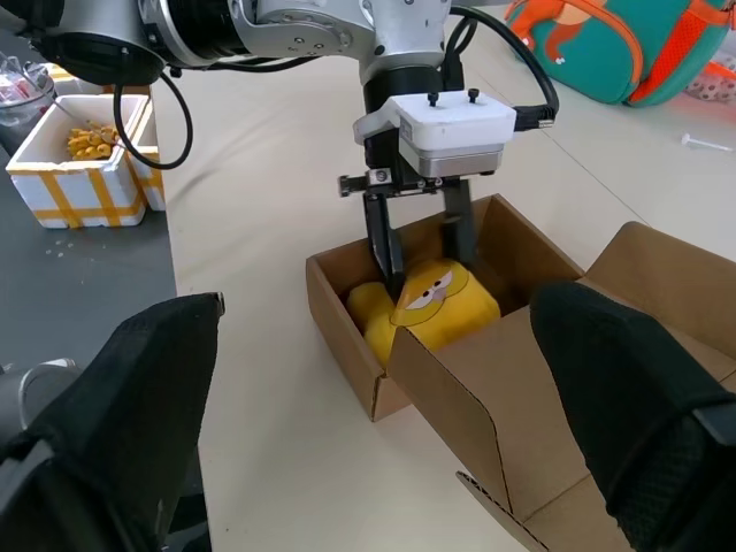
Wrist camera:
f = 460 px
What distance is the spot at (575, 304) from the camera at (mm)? 83 mm
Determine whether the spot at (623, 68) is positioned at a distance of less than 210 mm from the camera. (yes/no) no
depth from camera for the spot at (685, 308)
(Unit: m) 0.23 m
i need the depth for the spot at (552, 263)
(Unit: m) 0.28 m
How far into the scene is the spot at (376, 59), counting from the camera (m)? 0.25 m
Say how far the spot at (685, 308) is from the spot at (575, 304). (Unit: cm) 20 cm
